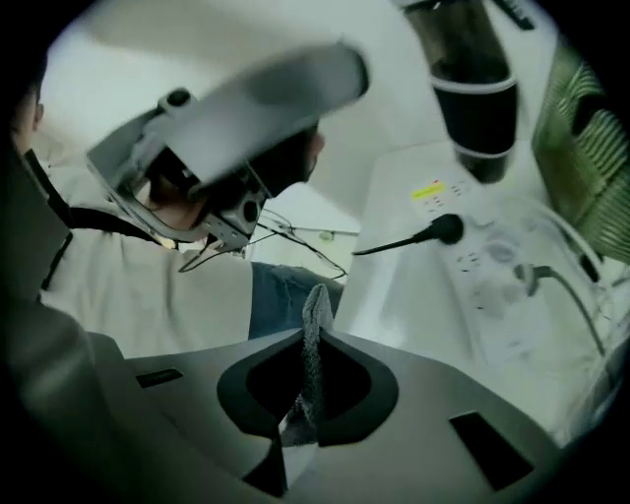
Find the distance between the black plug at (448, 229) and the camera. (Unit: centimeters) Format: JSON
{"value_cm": 10.0}
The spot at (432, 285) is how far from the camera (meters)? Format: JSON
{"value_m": 0.128}
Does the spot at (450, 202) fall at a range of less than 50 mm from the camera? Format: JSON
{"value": false}
